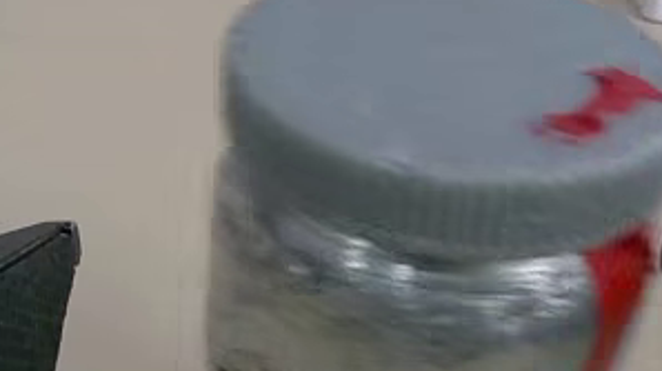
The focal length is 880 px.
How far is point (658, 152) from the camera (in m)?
0.078
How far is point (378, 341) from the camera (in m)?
0.079
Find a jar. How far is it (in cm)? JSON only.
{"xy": [449, 165], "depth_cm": 7.1}
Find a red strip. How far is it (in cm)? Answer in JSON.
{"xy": [618, 265], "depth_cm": 8.3}
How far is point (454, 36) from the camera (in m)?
0.090
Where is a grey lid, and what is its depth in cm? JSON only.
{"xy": [405, 94], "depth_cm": 8.0}
